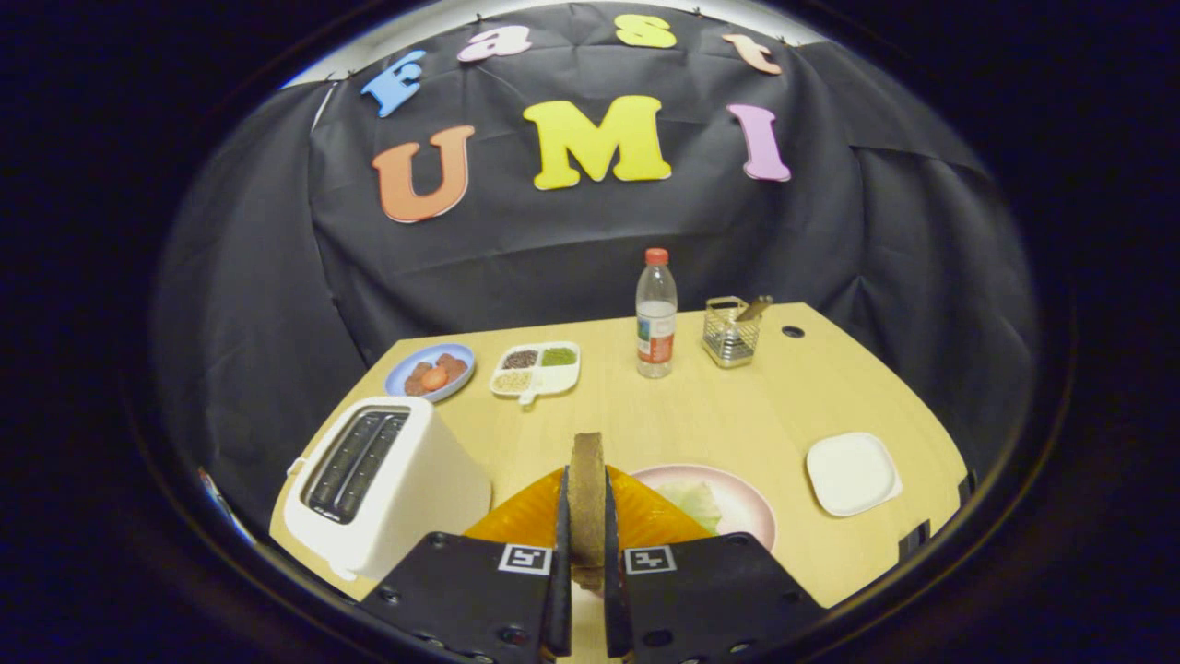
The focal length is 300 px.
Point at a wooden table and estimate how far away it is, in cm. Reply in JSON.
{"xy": [700, 414], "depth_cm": 40.5}
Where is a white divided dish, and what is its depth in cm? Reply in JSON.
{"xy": [536, 369], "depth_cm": 52.5}
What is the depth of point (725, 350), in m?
0.49
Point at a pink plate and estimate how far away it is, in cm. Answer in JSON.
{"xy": [751, 521], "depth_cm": 21.4}
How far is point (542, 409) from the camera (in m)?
0.45
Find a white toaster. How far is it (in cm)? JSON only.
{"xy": [396, 483], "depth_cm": 14.4}
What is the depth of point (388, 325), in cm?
76.2
